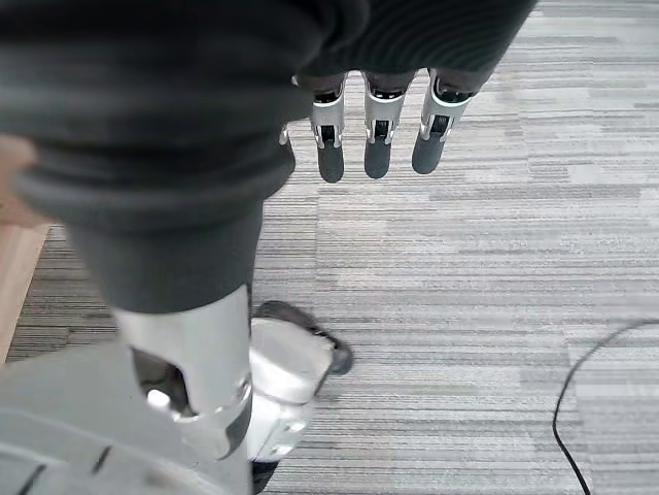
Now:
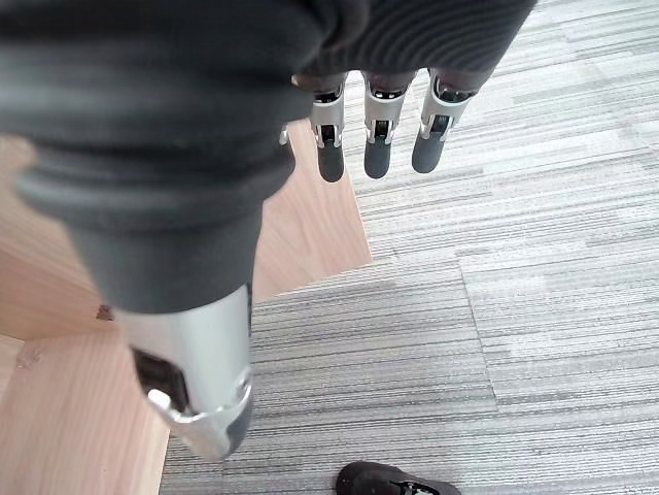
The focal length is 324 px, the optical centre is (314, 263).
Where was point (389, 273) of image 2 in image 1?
hidden
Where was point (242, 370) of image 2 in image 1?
on the gripper
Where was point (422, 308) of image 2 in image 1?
[276, 237]
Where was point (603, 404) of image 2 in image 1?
[397, 329]
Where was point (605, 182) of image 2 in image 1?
[466, 142]
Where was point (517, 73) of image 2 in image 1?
hidden
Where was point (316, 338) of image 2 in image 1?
hidden
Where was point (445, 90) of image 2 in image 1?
on the gripper
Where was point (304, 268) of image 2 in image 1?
hidden
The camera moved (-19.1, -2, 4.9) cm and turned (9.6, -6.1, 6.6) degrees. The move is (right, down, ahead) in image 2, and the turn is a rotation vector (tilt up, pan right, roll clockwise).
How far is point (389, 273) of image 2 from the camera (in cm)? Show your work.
Match in image 1: hidden, so can't triangulate
Depth ≈ 60.1 cm
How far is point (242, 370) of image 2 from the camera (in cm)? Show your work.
Match in image 1: it moves with the camera, so can't triangulate
Depth ≈ 7.7 cm
